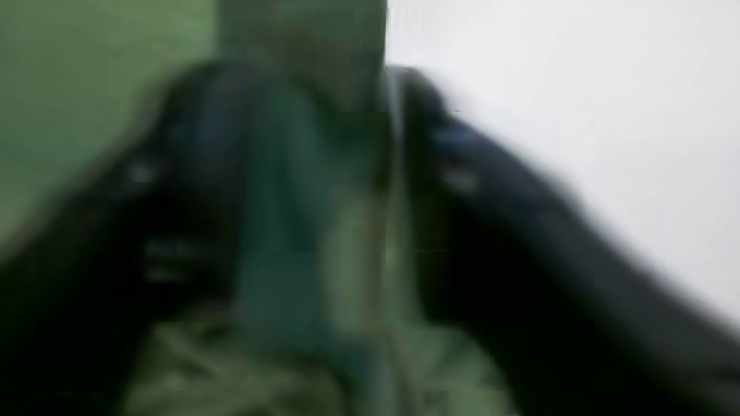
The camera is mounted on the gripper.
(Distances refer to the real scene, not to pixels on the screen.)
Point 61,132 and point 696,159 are 15.7 cm apart.
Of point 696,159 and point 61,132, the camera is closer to point 61,132.
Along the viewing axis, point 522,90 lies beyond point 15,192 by 2.4 cm.
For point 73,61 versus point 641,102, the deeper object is point 641,102.
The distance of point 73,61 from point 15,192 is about 3.2 cm.
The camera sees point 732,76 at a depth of 15.4 cm.
